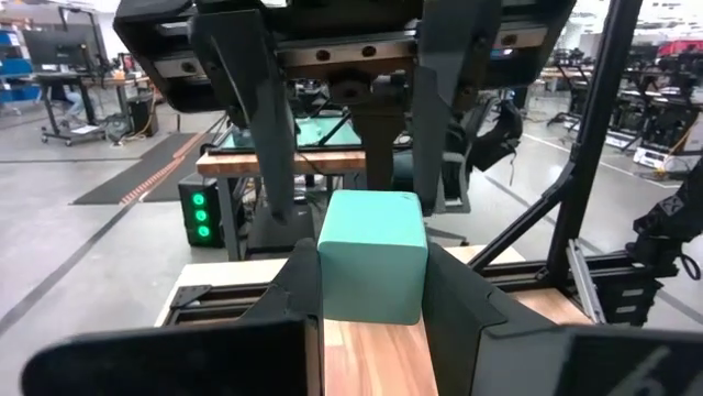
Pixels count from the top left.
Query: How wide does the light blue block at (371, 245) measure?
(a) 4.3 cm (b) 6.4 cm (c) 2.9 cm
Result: (c) 2.9 cm
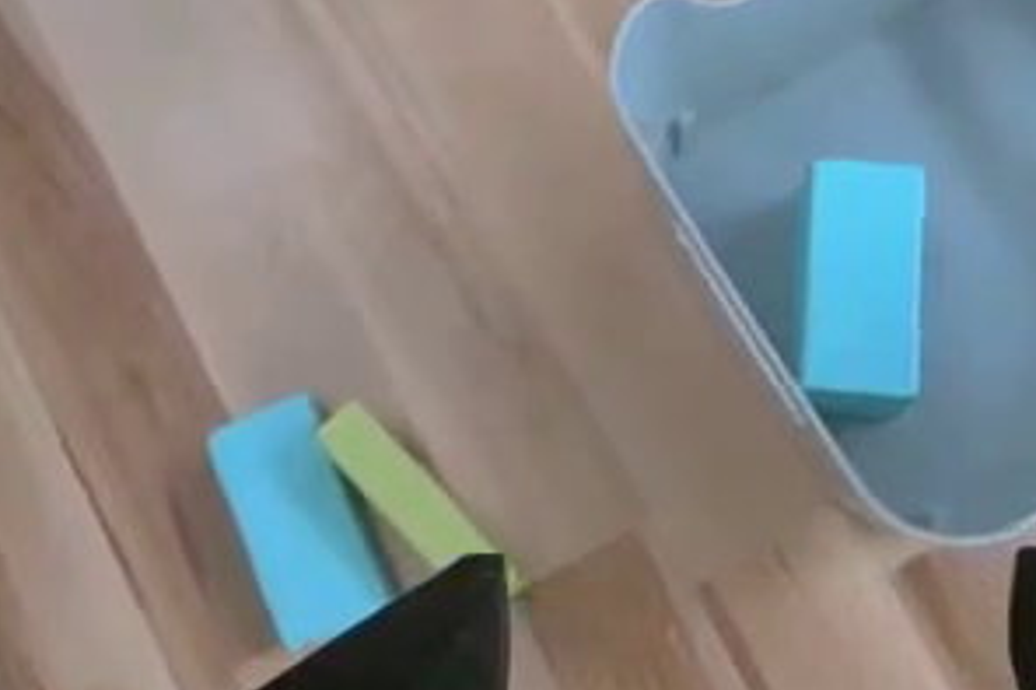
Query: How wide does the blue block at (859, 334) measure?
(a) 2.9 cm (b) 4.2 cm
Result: (a) 2.9 cm
